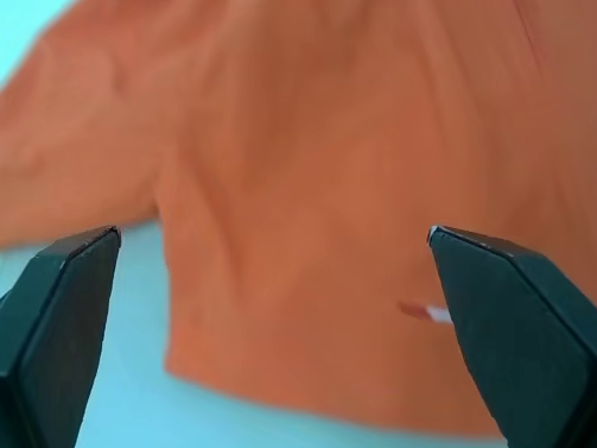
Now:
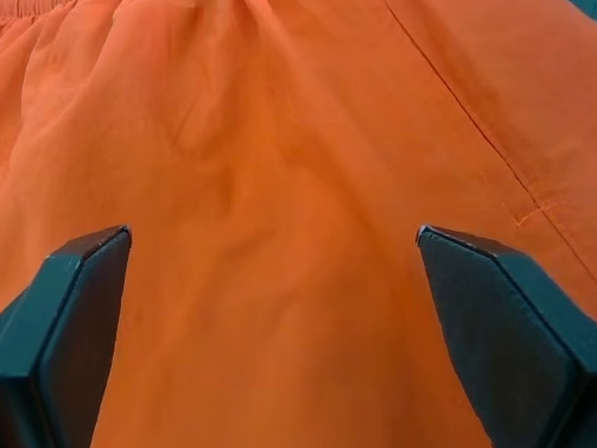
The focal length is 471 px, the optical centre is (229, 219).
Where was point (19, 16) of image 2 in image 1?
out of view
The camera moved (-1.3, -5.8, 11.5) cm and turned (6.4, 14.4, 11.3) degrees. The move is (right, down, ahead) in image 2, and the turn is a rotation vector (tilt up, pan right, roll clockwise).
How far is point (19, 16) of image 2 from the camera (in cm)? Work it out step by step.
Match in image 1: out of view, so can't triangulate
Depth by eye ≈ 23.0 cm
